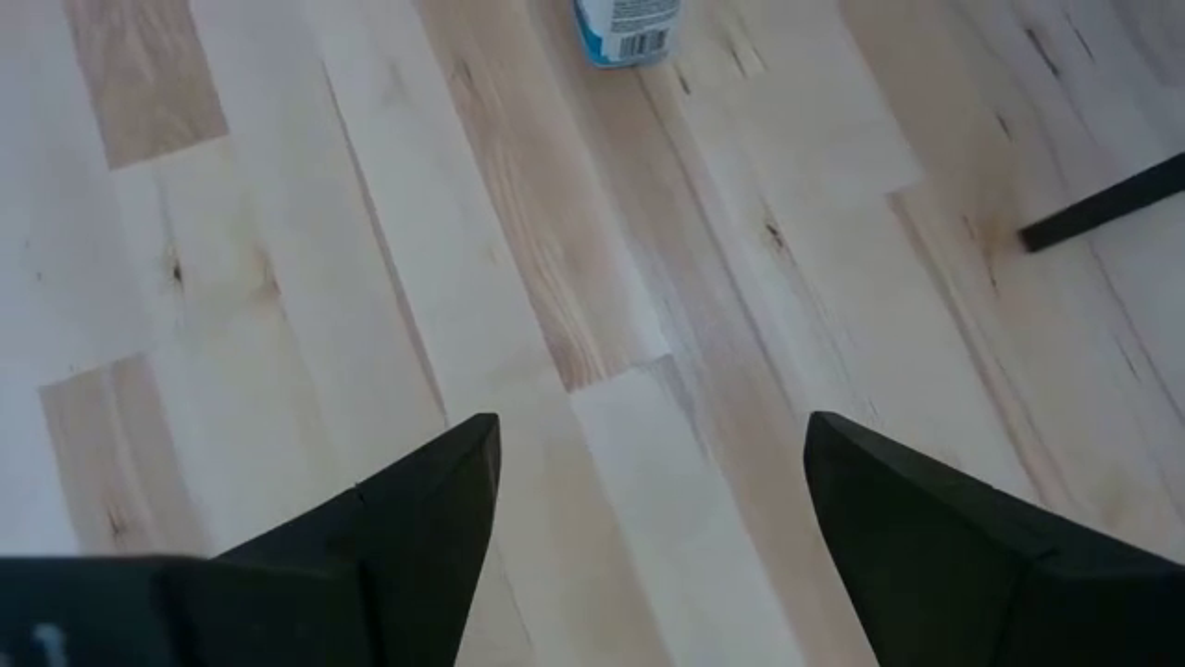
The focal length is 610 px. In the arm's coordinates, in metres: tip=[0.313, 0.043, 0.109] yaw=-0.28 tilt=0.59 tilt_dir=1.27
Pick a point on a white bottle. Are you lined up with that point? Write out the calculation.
White bottle: at (639, 30)
Where the gripper would land: (627, 462)
Gap right in the picture: about 0.005 m
Gap up in the picture: about 0.165 m
Picture right, in the arm's axes = (cos(yaw), sin(yaw)) = (cos(-0.28), sin(-0.28)) = (0.961, -0.276)
Picture up, in the arm's axes = (-sin(yaw), cos(yaw)) = (0.276, 0.961)
Move = gap right * picture right + gap up * picture up = 0.005 * (0.961, -0.276) + 0.165 * (0.276, 0.961) = (0.050, 0.157) m
Goal = tip + move = (0.313, 0.043) + (0.050, 0.157) = (0.363, 0.200) m
Distance to move = sqrt(0.050^2 + 0.157^2) = 0.165 m
Lined up (within 0.02 m)? 0.165 >= 0.02, so no
